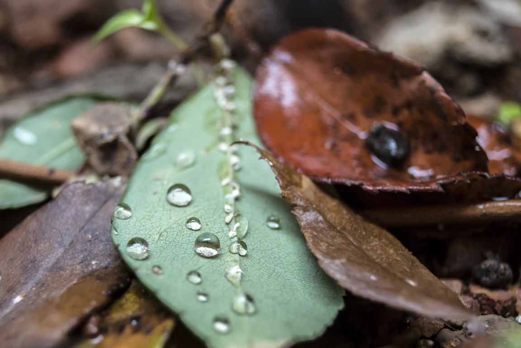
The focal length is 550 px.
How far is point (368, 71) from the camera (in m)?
0.078
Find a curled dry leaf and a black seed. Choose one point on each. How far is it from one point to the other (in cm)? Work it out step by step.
Curled dry leaf: pixel (360, 114), depth ~ 7.9 cm
Black seed: pixel (388, 145), depth ~ 7.4 cm
Gap across the image ~ 0.5 cm
Depth gap = 7.9 - 7.4 = 0.5 cm
Total distance = sqrt(gap across the image**2 + depth gap**2) = sqrt(0.5**2 + 0.5**2) = 0.7 cm
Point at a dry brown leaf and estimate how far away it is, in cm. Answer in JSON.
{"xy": [363, 251], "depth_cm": 6.0}
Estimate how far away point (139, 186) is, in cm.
6.9
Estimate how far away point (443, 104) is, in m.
0.070
